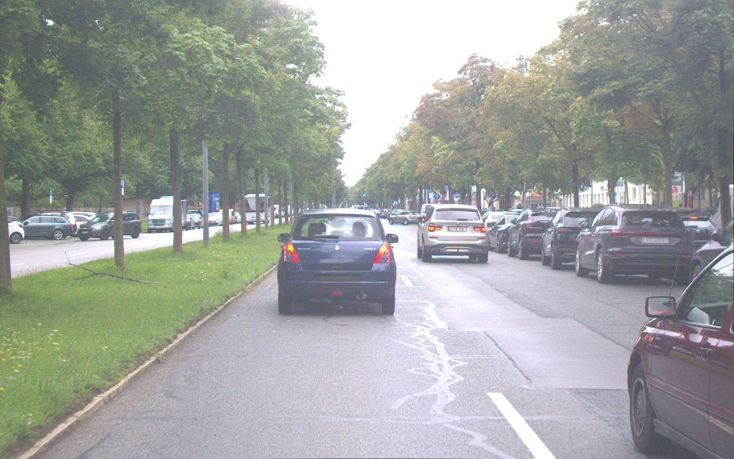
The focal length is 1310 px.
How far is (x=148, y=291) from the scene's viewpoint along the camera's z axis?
2029 centimetres

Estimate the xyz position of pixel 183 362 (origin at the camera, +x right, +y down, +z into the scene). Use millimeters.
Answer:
(-1784, 1343, 12917)

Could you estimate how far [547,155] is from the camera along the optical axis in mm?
52962

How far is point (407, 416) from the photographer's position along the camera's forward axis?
972 centimetres

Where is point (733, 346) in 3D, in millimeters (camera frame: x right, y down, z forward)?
(1837, 601, 6516)

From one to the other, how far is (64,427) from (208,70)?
51.6 feet

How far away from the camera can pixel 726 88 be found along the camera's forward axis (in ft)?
93.9

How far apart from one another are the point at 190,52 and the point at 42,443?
50.9 ft

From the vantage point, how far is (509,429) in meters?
9.05

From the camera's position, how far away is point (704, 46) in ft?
80.7

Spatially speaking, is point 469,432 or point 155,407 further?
point 155,407

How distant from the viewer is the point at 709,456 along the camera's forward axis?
22.1 ft

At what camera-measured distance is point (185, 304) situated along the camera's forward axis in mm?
17288

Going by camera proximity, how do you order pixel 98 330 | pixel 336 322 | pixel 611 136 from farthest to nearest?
1. pixel 611 136
2. pixel 336 322
3. pixel 98 330

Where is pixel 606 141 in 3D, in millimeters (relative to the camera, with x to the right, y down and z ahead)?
(8222, -2823, 44515)

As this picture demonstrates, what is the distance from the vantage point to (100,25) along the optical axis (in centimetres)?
2025

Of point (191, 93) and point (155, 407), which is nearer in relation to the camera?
point (155, 407)

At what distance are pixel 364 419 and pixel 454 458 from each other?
5.13 feet

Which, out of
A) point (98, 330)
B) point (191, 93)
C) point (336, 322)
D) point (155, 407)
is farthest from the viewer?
point (191, 93)

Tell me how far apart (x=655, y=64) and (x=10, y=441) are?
19.9 m

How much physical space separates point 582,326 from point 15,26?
323 inches

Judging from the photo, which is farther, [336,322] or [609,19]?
[609,19]

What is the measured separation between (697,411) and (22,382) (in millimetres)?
4953
